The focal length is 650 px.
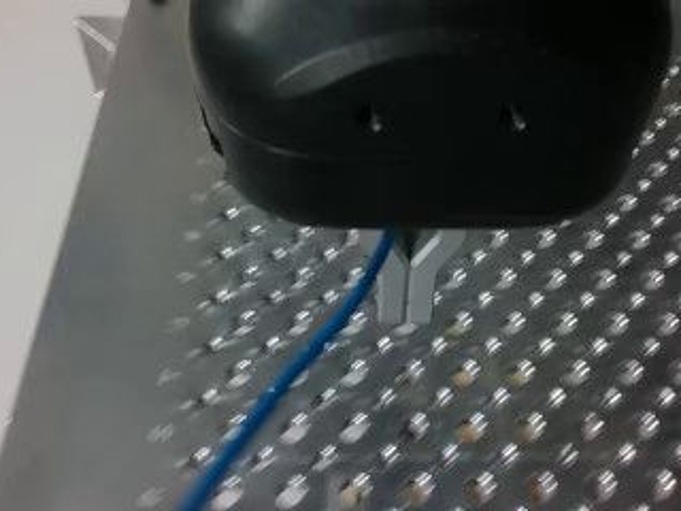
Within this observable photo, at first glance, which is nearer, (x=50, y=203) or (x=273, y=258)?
(x=273, y=258)

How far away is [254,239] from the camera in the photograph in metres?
0.26

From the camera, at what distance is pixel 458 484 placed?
0.674 ft

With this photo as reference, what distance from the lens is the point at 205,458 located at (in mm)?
207

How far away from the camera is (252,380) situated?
224 millimetres

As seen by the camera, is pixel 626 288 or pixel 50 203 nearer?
pixel 626 288

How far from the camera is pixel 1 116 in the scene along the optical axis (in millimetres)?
303

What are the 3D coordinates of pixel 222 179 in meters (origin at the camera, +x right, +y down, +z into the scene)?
(-0.050, -0.032, 0.277)

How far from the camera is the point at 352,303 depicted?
0.24 m

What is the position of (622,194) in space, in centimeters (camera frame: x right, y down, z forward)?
(12.4, -2.7, 28.3)

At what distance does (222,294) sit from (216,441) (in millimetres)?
57

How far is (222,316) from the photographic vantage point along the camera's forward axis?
238 mm

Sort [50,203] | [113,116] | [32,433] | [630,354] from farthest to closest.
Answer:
[113,116]
[50,203]
[630,354]
[32,433]

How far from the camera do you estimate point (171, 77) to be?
1.028 ft

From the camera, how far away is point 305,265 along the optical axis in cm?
25.3

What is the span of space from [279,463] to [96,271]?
10.3 centimetres

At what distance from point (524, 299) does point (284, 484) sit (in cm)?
11.5

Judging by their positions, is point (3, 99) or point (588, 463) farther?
point (3, 99)

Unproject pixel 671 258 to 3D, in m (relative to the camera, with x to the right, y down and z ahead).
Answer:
(0.136, 0.001, 0.264)

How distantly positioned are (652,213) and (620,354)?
75mm

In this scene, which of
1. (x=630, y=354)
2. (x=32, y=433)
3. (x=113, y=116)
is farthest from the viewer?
(x=113, y=116)

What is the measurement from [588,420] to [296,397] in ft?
0.33
